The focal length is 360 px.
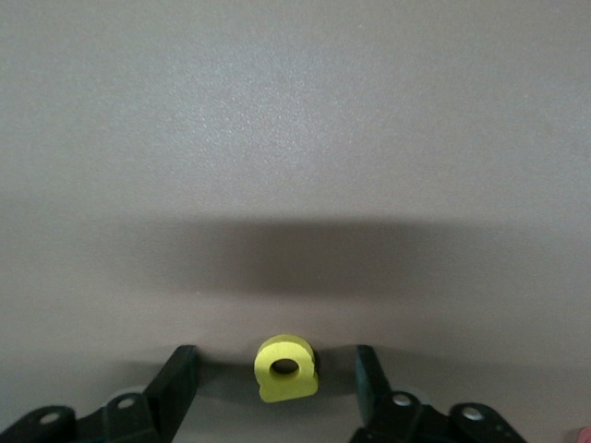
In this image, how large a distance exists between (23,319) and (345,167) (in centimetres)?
14.8

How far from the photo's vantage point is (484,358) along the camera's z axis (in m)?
0.152

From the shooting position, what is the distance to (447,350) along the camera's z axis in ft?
0.498

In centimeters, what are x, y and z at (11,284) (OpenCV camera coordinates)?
(-11.9, 2.4, 14.7)

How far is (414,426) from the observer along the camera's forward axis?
0.098m

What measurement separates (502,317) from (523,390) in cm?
3.5

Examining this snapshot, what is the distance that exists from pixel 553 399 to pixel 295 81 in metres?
0.174

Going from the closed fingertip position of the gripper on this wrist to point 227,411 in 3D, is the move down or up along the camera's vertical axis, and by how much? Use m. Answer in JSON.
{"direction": "down", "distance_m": 0.019}

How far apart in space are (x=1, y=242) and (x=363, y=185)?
14.8cm

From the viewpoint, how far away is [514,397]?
0.509 feet

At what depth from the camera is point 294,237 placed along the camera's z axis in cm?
14.5

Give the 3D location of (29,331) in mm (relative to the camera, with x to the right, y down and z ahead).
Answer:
(-113, 45, 149)

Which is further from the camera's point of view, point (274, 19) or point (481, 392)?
point (481, 392)

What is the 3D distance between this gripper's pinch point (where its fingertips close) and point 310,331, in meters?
0.027

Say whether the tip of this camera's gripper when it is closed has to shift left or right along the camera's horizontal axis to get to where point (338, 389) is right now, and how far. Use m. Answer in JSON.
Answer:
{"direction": "right", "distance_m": 0.028}

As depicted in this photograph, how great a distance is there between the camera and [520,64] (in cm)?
13.6

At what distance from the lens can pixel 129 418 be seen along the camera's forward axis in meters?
0.102

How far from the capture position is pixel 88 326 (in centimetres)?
14.9

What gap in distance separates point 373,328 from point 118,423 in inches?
3.83

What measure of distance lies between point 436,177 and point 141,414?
131 millimetres

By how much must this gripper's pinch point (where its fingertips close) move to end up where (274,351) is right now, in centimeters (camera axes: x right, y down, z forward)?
(0.1, -1.1, -1.9)

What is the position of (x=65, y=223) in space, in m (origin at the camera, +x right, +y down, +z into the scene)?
(-0.094, -0.001, 0.144)

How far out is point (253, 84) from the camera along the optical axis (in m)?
0.137
